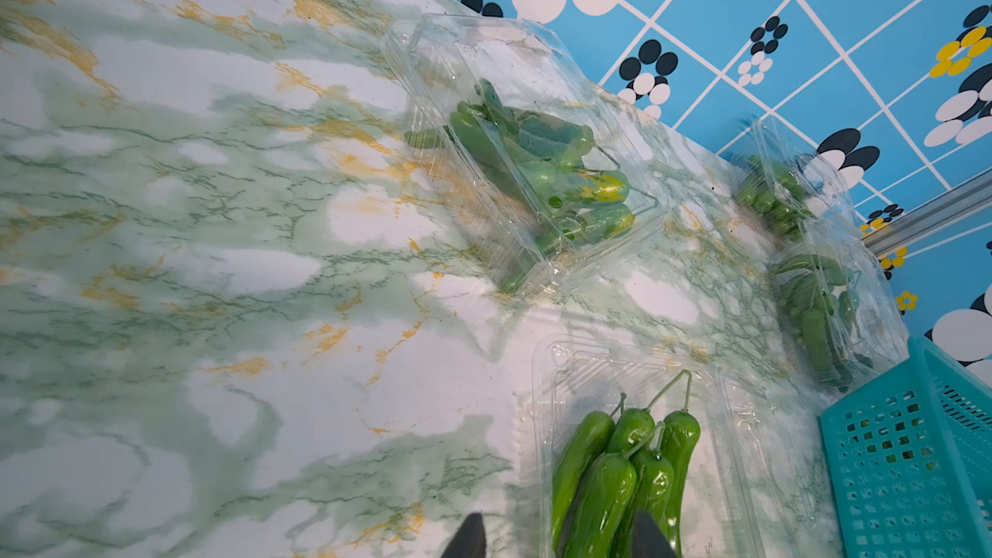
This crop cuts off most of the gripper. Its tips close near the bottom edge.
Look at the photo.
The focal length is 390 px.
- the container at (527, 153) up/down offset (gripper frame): 0.061 meters up.
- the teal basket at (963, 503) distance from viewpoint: 0.267 meters.
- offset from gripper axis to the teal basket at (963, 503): 0.282 meters to the right, then 0.143 meters down.
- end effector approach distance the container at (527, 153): 0.200 meters.
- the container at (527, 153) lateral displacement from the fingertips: 0.015 meters to the left.
